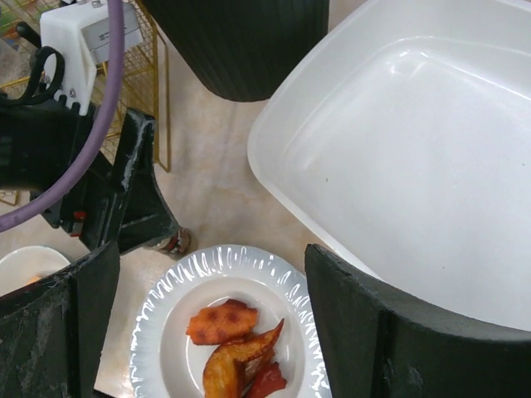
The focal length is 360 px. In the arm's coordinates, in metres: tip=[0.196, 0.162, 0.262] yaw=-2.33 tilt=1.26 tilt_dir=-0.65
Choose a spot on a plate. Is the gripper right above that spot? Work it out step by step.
Plate: at (33, 261)
Going straight down, the gripper lands at: (287, 303)
Offset right in the picture ~ -0.296 m
Offset up in the picture ~ 0.055 m
Picture right, in the arm's axes = (cos(yaw), sin(yaw)) = (cos(-2.33), sin(-2.33)) = (-0.688, -0.725)
Picture up, in the arm's axes = (-sin(yaw), cos(yaw)) = (0.725, -0.688)
Move = offset right * picture right + offset up * picture up = -0.296 * (-0.688, -0.725) + 0.055 * (0.725, -0.688) = (0.244, 0.177) m
New position = tip + move = (0.196, 0.162) + (0.244, 0.177) = (0.440, 0.339) m
Distance to move = sqrt(0.244**2 + 0.177**2) = 0.301 m
Lined up (within 0.02 m)? 0.301 >= 0.02, so no
